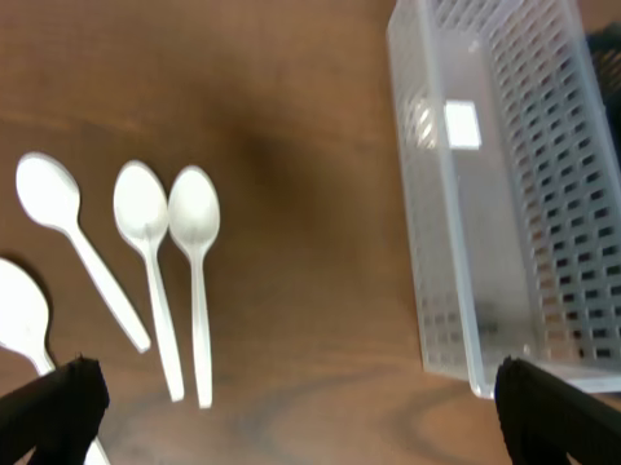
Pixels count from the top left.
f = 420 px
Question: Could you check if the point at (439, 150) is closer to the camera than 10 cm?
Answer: No

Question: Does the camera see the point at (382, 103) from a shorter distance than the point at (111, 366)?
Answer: No

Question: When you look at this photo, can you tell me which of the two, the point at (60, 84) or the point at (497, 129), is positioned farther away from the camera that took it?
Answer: The point at (497, 129)

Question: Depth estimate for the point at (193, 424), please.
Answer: 28.1 cm

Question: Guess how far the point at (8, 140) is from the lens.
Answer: 30.8 cm

